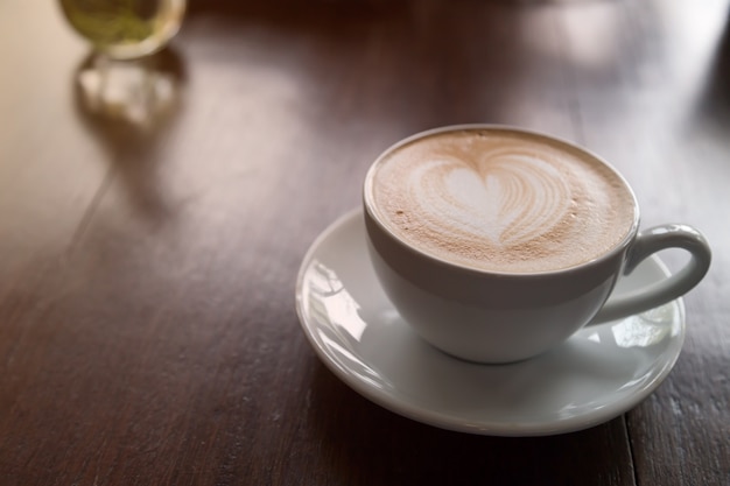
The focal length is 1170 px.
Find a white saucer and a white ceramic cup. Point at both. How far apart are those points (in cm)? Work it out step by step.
White saucer: at (464, 385), depth ≈ 43.6 cm
White ceramic cup: at (519, 297), depth ≈ 41.2 cm
Gap in the image plane ≈ 3.8 cm
Depth gap = 43.6 - 41.2 = 2.4 cm
Distance = √(gap in the image plane² + depth gap²) = √(3.8² + 2.4²) = 4.5 cm
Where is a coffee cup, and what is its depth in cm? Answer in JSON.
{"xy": [510, 241], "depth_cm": 43.2}
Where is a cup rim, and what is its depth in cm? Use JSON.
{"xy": [496, 273], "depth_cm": 40.9}
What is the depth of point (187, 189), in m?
0.569
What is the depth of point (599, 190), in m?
0.459
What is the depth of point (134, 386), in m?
0.448
